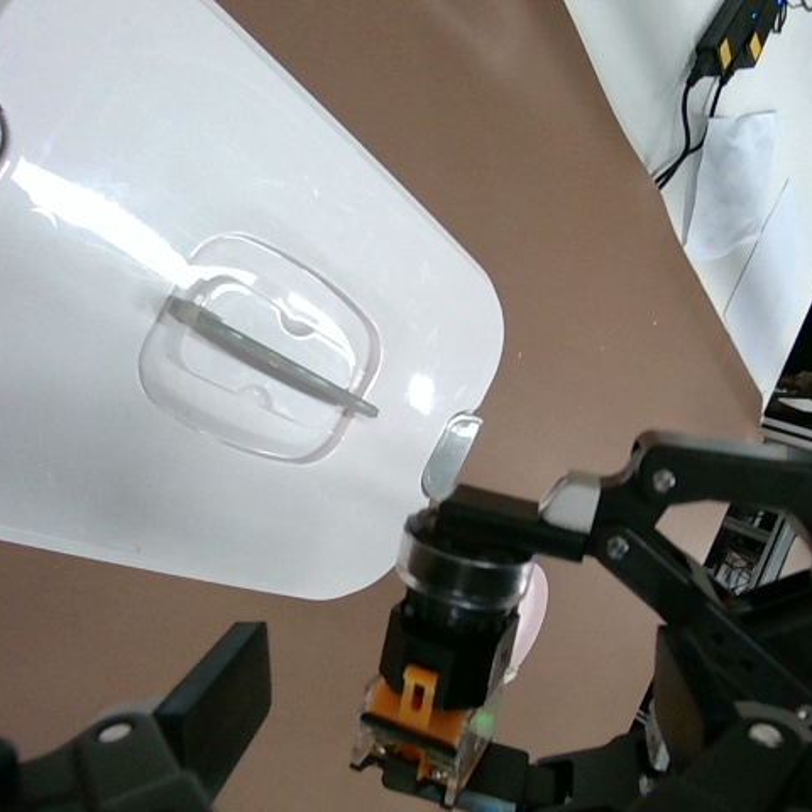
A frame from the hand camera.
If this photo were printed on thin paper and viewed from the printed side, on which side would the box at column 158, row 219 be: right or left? left
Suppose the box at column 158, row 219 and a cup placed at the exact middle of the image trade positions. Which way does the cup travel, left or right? left
